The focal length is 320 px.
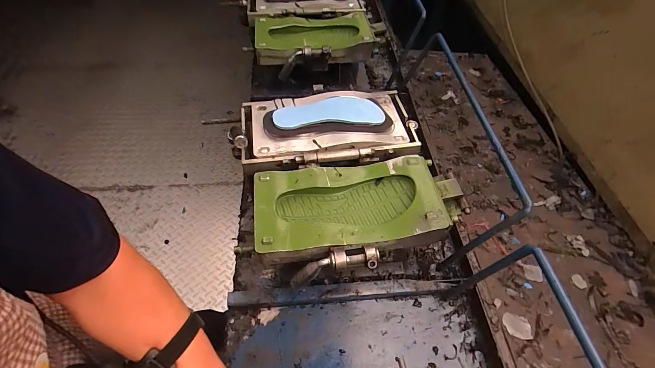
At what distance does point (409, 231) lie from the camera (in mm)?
547

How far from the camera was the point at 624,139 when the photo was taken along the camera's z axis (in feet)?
2.899

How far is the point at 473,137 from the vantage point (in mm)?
1073

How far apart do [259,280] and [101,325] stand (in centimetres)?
33.8

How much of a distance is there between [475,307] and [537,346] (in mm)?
150

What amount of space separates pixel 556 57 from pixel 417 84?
479 mm

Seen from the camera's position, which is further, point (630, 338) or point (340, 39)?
point (340, 39)

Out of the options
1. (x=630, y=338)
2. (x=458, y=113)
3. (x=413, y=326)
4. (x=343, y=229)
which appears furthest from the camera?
(x=458, y=113)

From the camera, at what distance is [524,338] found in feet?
2.128

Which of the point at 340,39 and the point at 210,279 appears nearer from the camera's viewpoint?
the point at 340,39

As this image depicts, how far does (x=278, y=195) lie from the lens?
576 mm

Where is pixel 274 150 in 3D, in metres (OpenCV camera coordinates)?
(-0.106, -0.067, 0.636)

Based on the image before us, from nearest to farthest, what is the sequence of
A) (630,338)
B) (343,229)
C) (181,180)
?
1. (343,229)
2. (630,338)
3. (181,180)

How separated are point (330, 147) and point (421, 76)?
2.711ft

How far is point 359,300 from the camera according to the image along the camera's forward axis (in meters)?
0.634

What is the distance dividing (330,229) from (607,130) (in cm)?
92.1

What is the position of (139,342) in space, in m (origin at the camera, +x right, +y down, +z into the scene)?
(-0.199, 0.168, 0.338)

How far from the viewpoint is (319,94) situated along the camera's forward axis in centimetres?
72.3

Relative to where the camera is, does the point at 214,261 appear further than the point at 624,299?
Yes

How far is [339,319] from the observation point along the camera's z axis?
612 mm

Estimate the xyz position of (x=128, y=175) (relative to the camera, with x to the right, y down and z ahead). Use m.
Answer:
(-0.962, -0.041, 1.540)

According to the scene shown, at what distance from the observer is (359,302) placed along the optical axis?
63.2cm

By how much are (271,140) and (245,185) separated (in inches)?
5.80
